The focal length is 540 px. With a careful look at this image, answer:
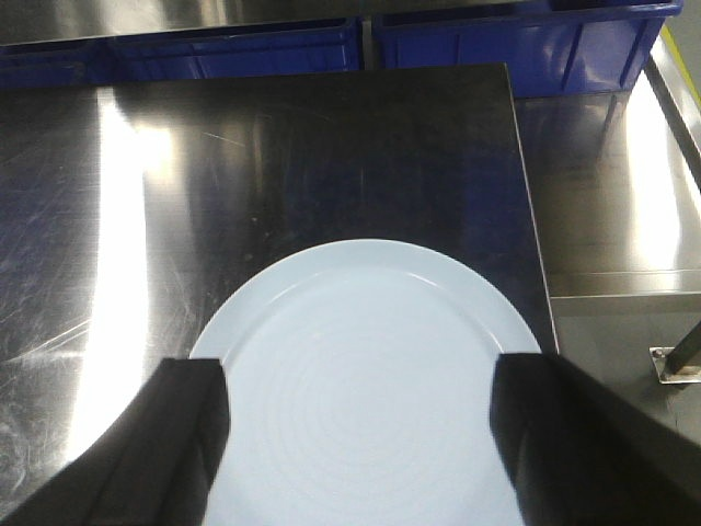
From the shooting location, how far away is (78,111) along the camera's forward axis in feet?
1.504

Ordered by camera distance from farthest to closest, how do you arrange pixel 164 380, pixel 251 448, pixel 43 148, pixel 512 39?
pixel 512 39 → pixel 43 148 → pixel 251 448 → pixel 164 380

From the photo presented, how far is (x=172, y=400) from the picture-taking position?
3.69 inches

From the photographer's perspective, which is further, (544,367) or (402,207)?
(402,207)

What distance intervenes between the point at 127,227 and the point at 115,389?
11.9 cm

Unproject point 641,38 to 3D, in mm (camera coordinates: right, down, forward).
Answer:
(497, -347, 920)

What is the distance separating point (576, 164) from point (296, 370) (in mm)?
817

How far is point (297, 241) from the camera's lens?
1.158 feet

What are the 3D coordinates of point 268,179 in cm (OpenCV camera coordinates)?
(-5.8, -4.6, 38.9)

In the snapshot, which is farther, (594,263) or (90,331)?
(594,263)

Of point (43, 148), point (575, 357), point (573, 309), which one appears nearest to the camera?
point (43, 148)

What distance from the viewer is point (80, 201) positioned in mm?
393

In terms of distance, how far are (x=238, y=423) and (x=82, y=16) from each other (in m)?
0.334

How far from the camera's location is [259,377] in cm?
29.2

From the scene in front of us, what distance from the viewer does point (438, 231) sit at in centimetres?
34.7

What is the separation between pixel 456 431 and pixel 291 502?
86 millimetres

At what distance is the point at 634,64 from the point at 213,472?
3.541ft

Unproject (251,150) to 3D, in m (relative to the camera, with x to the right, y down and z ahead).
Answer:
(-0.074, -0.070, 0.410)

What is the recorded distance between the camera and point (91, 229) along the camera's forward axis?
1.231 feet

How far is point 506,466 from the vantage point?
0.104 metres

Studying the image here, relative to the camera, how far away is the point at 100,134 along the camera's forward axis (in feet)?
1.434

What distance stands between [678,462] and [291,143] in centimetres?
36.5
